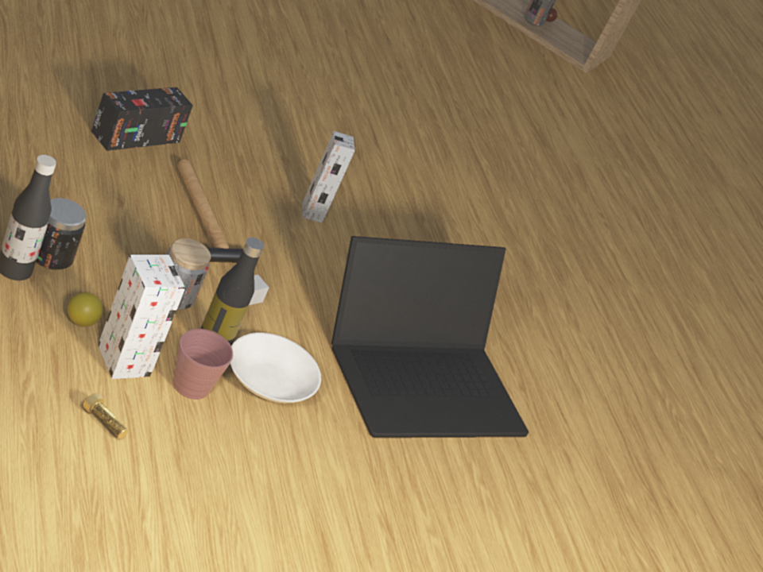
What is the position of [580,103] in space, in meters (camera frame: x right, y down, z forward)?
(0.516, -0.472, 3.699)

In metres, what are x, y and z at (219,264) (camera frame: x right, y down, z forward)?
(-0.297, -0.039, 2.618)

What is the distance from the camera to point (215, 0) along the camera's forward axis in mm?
3379

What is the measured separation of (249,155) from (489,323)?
24.77 inches

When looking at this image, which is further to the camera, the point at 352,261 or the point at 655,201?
the point at 655,201

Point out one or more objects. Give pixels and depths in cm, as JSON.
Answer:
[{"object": "hammer", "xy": [207, 218], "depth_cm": 267.3}, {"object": "box", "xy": [141, 118], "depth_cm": 275.1}]

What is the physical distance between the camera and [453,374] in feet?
8.570

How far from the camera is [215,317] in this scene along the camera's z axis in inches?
93.44

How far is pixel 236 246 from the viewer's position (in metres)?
2.679

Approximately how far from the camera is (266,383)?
2.414m

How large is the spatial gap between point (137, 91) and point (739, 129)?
1880mm

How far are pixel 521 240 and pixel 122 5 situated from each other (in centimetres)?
103.5

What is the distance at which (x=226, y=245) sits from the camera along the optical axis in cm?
262.7

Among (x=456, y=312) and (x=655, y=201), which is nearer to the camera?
(x=456, y=312)

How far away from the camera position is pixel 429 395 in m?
2.539

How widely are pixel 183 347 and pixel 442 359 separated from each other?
53.8cm

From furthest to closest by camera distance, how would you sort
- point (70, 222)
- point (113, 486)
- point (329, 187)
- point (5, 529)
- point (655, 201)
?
point (655, 201) → point (329, 187) → point (70, 222) → point (113, 486) → point (5, 529)

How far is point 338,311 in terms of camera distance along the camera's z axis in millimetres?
2536
